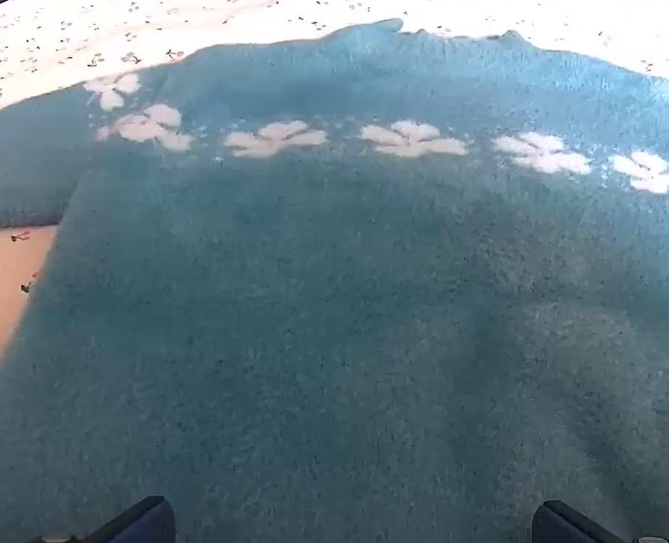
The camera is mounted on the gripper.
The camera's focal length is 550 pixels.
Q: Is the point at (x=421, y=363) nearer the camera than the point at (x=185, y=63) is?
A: Yes
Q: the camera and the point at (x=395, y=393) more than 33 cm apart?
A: No
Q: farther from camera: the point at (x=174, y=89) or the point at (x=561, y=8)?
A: The point at (x=561, y=8)
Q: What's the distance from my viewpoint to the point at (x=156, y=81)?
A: 35.0 cm
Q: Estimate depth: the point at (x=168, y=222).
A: 22.5 cm
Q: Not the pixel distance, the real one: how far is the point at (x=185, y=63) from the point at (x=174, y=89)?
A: 3.4 cm
